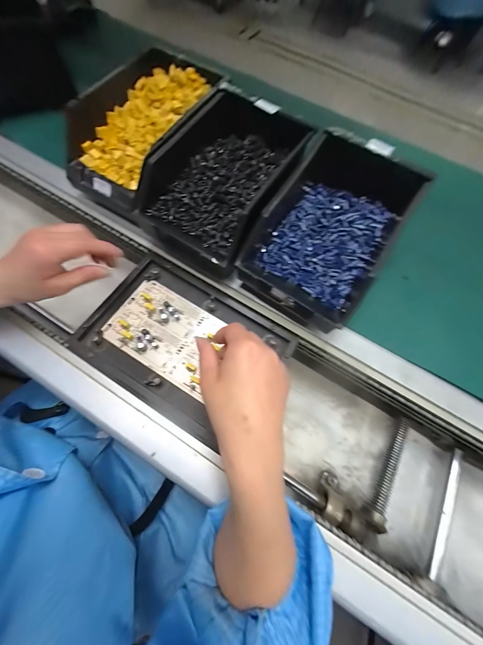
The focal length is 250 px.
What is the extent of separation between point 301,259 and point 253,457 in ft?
0.900

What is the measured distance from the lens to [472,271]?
0.383 m

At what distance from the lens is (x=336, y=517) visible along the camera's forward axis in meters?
0.328

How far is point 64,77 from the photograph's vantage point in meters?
0.455

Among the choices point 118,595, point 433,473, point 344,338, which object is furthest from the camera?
point 433,473

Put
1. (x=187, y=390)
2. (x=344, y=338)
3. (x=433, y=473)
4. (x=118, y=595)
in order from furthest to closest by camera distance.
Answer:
(x=433, y=473)
(x=344, y=338)
(x=187, y=390)
(x=118, y=595)

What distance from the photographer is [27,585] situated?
18.0 cm

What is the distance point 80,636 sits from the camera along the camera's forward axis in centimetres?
17.4

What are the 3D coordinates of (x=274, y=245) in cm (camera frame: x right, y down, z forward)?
(4.7, -11.3, 35.2)

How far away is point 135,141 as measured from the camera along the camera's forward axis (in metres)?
0.374

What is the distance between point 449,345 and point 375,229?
23.2 cm

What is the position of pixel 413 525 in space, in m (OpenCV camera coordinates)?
(0.255, 0.300, 0.376)

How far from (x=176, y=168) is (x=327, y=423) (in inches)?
17.94

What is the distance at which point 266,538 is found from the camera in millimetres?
195

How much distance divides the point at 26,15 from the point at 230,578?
0.770 meters

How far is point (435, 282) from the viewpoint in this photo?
39.9cm

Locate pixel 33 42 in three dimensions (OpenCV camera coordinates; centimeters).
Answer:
(-35.2, -47.5, 39.7)

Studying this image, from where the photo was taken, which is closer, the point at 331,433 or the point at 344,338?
the point at 344,338

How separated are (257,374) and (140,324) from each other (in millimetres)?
212

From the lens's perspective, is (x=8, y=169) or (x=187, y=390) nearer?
(x=187, y=390)

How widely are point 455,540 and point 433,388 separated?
25.1 cm

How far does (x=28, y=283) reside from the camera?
9.75 inches

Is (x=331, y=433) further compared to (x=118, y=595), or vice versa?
(x=331, y=433)
